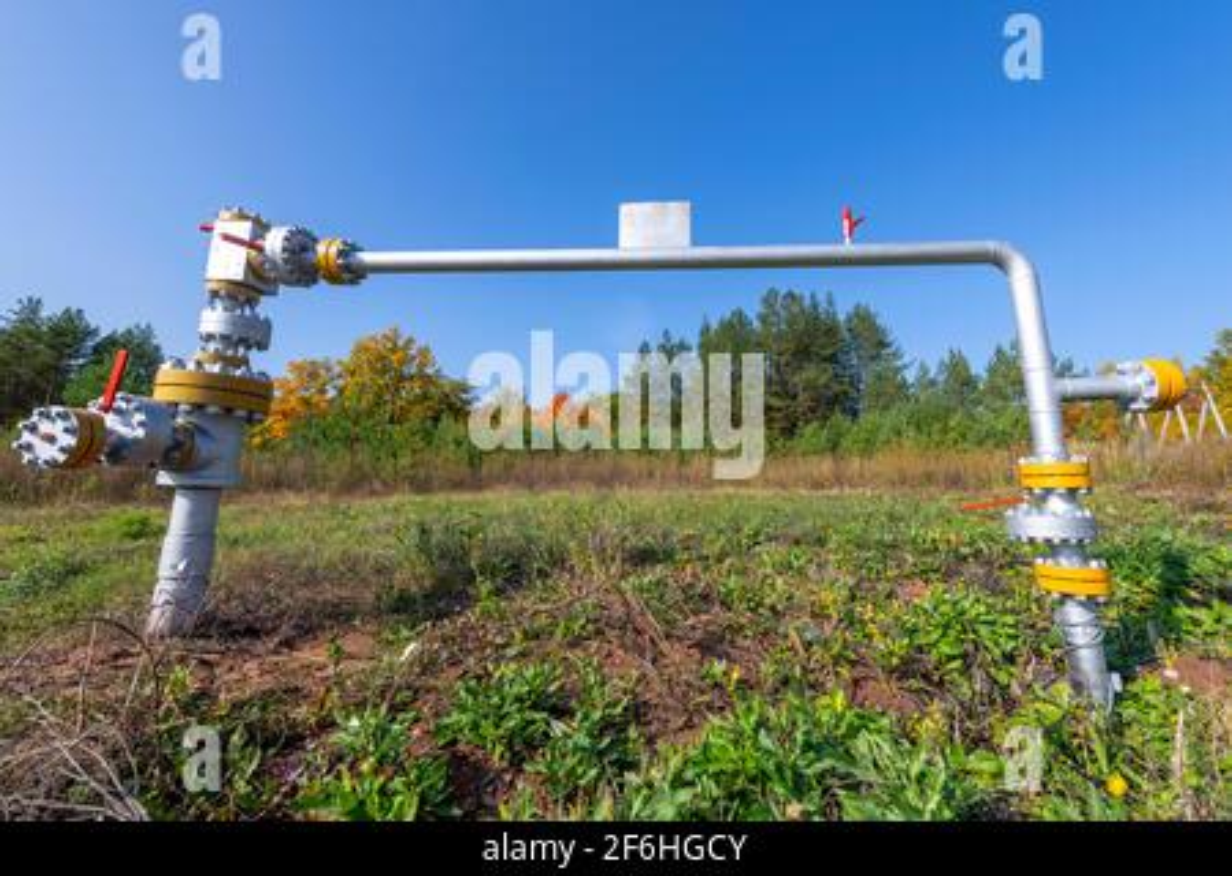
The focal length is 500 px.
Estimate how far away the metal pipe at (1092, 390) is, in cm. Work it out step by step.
Edges: (1055, 387), (1140, 388)
True size ≈ 30.0 cm
Size in pixels = √((1140 − 1055)² + (388 − 387)²) = 85 px
Distance from the camera = focal length × true size ÷ size in pixels = 500 × 30.0 ÷ 85 = 176.5 cm
